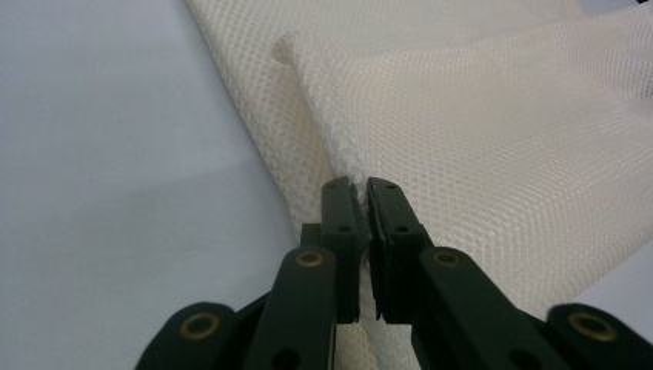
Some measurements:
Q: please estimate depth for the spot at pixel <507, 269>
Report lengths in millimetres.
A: 172 mm.
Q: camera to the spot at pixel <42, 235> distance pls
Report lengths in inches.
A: 4.6 in.
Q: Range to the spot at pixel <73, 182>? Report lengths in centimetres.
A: 12.6 cm.
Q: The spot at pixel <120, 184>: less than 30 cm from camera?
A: Yes.
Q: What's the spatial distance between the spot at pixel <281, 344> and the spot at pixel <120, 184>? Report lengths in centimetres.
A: 11.2 cm.
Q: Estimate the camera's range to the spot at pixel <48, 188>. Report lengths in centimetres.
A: 12.2 cm.
